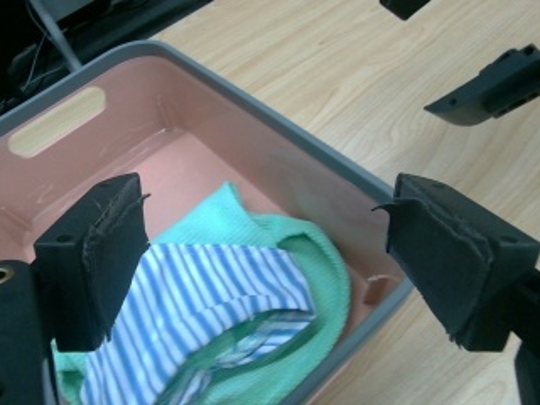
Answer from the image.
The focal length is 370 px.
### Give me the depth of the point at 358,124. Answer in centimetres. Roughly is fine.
32 centimetres.

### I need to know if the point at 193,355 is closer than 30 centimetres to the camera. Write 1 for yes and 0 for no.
1

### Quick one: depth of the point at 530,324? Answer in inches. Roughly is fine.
3 inches.

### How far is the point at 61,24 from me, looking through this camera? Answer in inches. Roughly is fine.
64 inches.

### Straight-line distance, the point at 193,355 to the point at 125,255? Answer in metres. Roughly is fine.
0.12 metres.

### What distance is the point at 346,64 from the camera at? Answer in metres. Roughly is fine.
0.37 metres.

